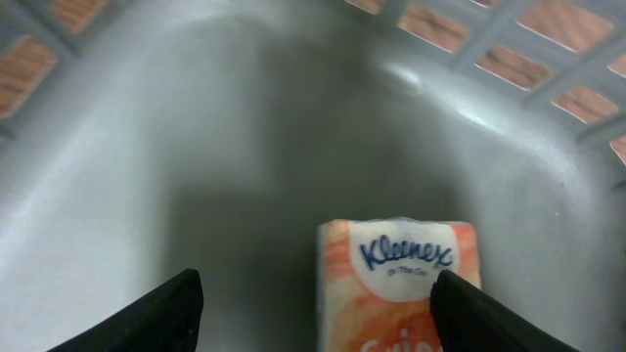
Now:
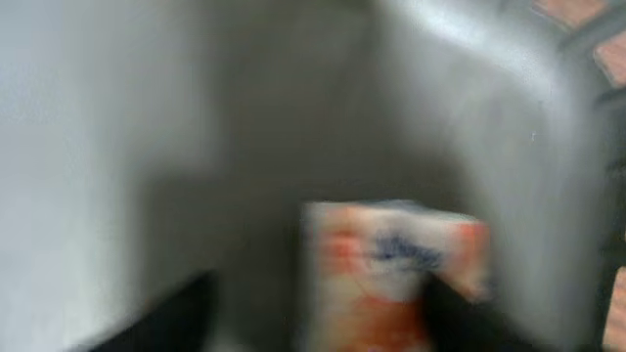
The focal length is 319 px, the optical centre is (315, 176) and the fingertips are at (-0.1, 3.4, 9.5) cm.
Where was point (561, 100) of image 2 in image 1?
[582, 182]
